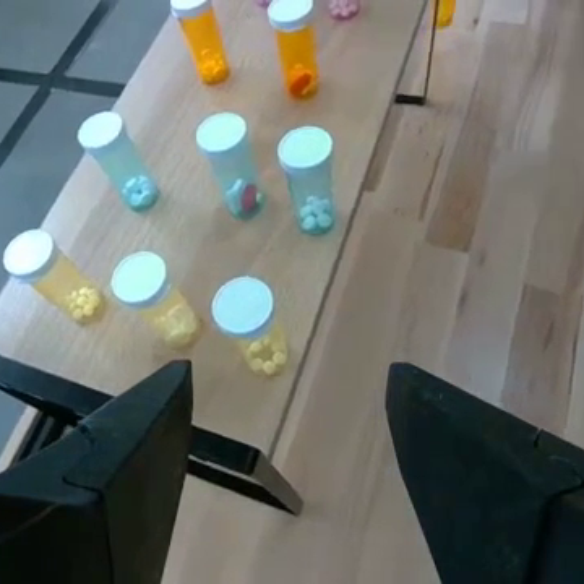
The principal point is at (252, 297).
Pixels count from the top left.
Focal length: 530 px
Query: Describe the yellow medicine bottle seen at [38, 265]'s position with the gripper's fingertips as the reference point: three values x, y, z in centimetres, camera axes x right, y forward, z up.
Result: [-11.4, 14.5, 3.4]
